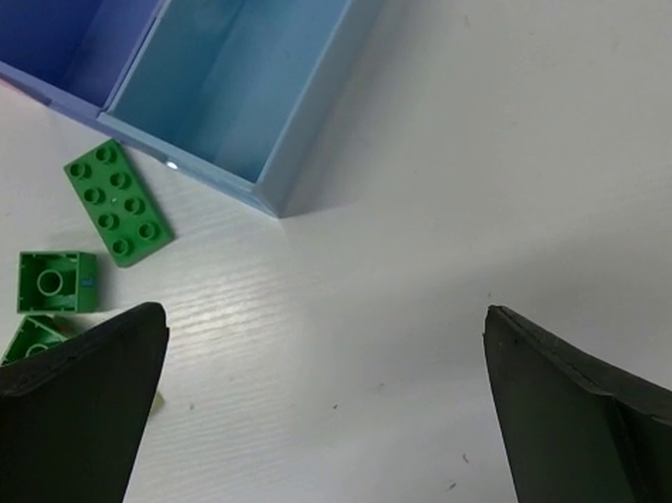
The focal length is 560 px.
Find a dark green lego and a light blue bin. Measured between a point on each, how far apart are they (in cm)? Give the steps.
Dark green lego: pixel (119, 203), depth ≈ 29.6 cm
Light blue bin: pixel (236, 78), depth ≈ 30.6 cm
Difference across the image ≈ 9.2 cm
Depth difference = 30.6 - 29.6 = 1.0 cm
Straight-line distance = √(difference across the image² + depth difference²) = √(9.2² + 1.0²) = 9.3 cm
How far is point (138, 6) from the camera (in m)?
0.311
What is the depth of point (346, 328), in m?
0.294
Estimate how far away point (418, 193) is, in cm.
30.0
